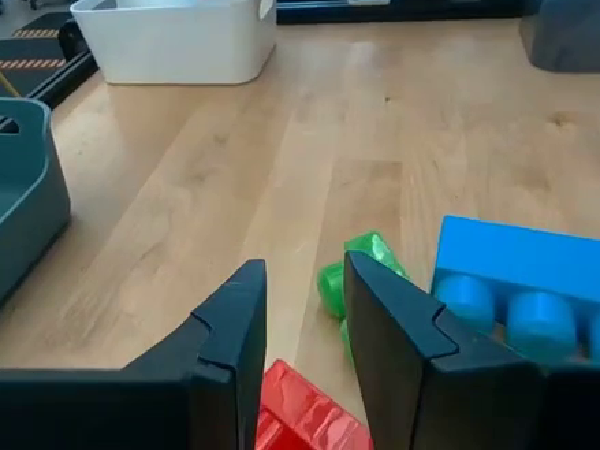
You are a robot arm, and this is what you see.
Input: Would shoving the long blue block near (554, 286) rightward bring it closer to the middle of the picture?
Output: No.
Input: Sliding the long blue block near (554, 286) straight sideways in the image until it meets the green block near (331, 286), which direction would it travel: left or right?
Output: Left.
